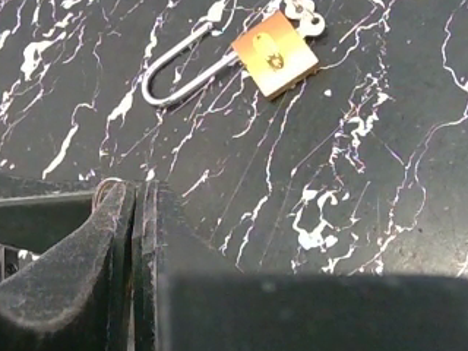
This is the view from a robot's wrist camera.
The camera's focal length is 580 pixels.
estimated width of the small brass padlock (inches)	1.8
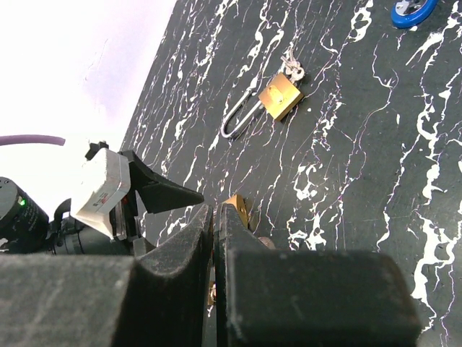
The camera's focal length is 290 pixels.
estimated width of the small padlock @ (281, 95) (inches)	1.8
